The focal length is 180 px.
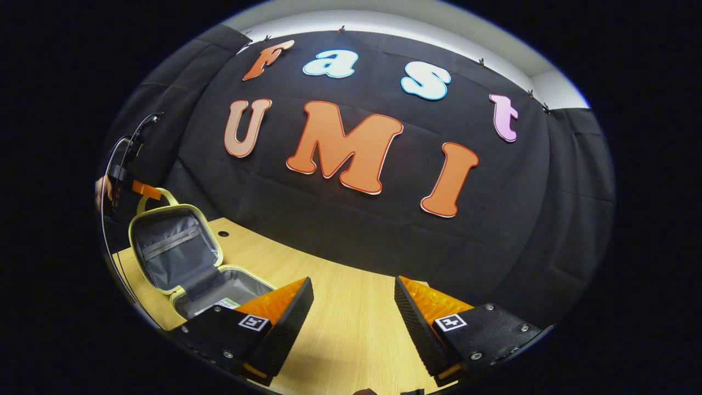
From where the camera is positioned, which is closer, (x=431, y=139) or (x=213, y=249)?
(x=213, y=249)

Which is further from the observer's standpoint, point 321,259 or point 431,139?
point 321,259

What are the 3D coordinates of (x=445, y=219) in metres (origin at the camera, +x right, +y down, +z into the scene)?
(0.341, 0.074, 0.601)

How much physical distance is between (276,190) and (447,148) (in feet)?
2.216

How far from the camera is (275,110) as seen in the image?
57.4 centimetres

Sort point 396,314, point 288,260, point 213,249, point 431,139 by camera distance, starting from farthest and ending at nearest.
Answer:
1. point 288,260
2. point 431,139
3. point 396,314
4. point 213,249

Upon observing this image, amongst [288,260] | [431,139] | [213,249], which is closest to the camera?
[213,249]

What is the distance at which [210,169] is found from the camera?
2.210 ft

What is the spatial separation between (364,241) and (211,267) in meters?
0.543

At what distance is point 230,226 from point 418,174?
34.39 inches

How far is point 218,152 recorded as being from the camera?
2.122ft

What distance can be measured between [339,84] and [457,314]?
75.3cm

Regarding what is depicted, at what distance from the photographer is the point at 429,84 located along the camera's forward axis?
48.9 centimetres

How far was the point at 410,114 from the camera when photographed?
53.1cm

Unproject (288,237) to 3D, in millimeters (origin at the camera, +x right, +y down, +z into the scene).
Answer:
(-281, 171, 704)

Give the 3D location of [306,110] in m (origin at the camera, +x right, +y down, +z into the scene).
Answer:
(-0.180, -0.394, 0.565)

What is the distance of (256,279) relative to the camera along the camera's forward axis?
38.7 centimetres

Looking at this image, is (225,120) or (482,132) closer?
(482,132)

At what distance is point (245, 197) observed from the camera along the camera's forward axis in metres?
0.680

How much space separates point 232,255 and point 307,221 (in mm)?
345

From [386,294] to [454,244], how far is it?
350mm

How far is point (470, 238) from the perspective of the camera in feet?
1.984

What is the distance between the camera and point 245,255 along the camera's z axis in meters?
0.553
